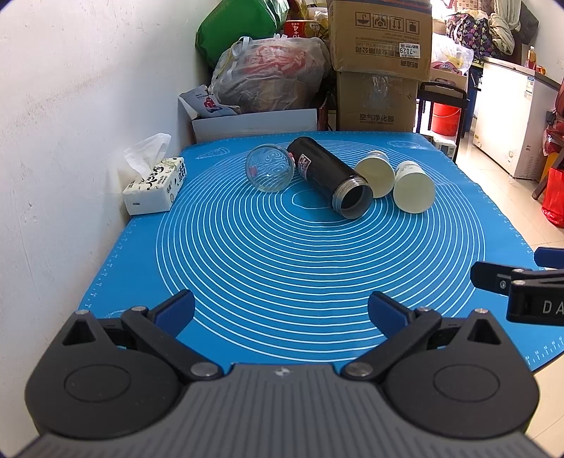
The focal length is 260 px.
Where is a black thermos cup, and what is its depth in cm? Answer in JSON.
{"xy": [347, 191], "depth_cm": 33.6}
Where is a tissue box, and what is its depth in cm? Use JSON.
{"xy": [153, 194], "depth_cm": 41.0}
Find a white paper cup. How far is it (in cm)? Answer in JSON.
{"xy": [414, 188], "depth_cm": 35.4}
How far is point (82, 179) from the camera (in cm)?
31.6
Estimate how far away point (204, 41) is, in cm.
69.7
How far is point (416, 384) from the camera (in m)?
0.049
